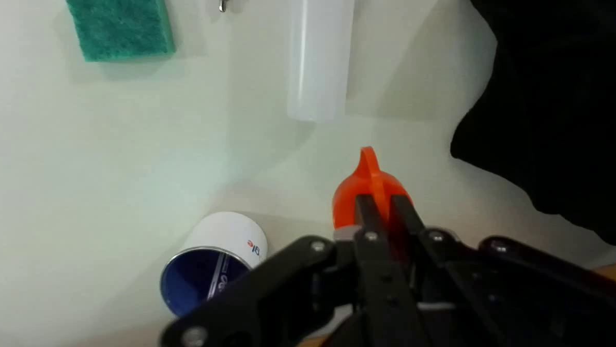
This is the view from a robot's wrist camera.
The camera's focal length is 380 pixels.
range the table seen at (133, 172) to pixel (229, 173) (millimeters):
107
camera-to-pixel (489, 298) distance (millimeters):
90
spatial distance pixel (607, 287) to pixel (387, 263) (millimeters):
58
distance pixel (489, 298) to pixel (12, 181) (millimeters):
502
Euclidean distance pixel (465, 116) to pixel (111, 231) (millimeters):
416
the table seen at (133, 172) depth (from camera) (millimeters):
420
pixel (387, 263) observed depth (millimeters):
104
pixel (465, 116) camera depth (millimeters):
382
